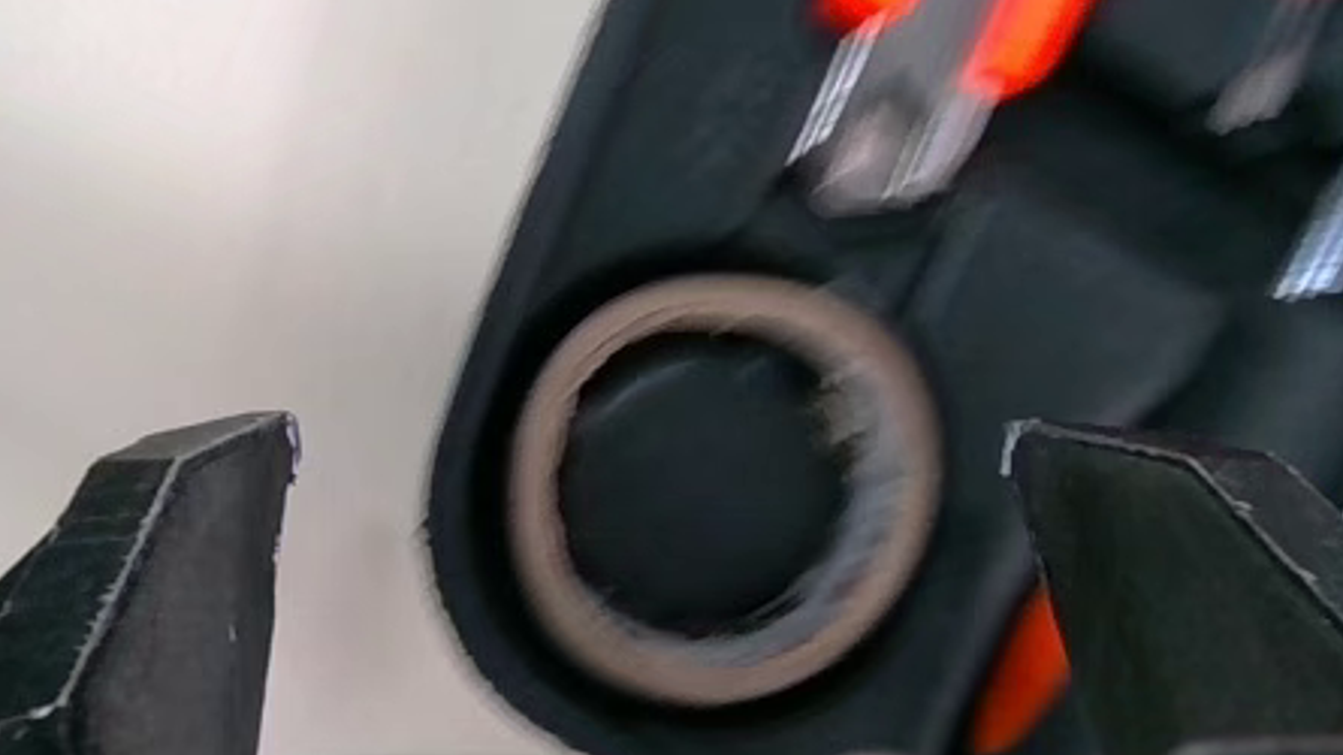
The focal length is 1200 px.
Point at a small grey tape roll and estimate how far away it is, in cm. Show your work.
Pixel: (722, 487)
Endpoints: (511, 490), (940, 490)
Size in the image = 940 - 511 = 429 px
Physical size: about 4.6 cm
Distance from the camera = focal length * physical size / size in the image = 1200 * 4.6 / 429 = 12.9 cm
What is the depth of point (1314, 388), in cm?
13.4
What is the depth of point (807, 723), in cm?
13.0
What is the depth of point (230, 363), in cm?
14.6
